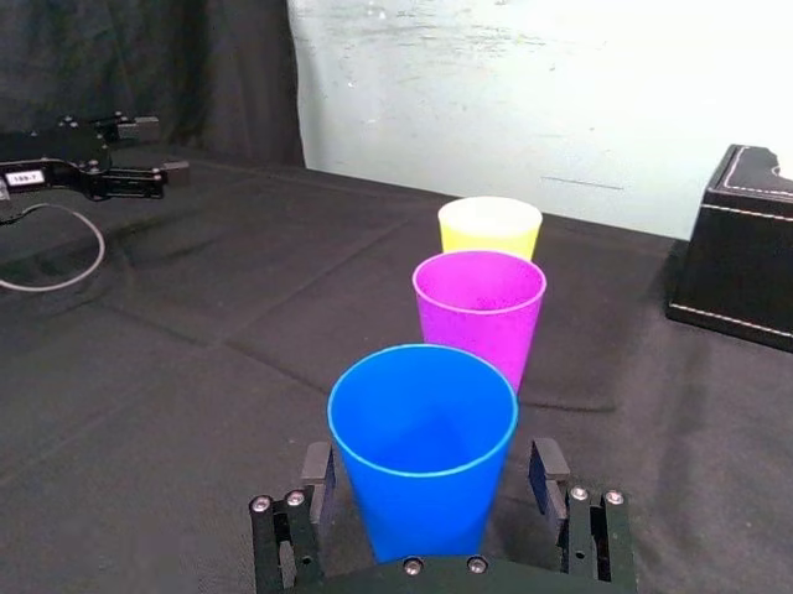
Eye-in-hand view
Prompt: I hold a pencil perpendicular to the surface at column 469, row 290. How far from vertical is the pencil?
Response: 86 degrees

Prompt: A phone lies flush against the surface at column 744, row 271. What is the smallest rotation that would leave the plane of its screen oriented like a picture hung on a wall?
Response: 2 degrees

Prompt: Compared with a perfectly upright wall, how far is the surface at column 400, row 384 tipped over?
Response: 7 degrees

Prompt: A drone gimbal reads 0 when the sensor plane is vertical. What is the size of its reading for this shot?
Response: 31 degrees

